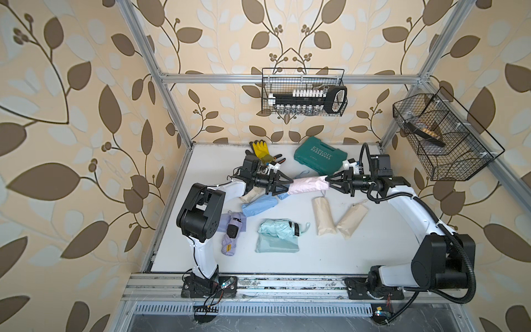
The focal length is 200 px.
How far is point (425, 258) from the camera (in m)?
0.439
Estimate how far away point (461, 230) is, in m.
0.764
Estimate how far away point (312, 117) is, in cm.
113.5
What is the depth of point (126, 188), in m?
0.747
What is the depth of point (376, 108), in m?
1.075
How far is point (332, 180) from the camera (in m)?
0.763
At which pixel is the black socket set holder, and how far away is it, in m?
(331, 99), 0.853 m
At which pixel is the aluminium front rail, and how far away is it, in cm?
(135, 287), 76.8 cm
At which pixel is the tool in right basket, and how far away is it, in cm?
(424, 133), 75.4 cm
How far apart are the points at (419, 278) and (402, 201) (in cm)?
18.0
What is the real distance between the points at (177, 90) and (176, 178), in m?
0.466
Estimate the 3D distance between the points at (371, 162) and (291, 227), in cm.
40.8
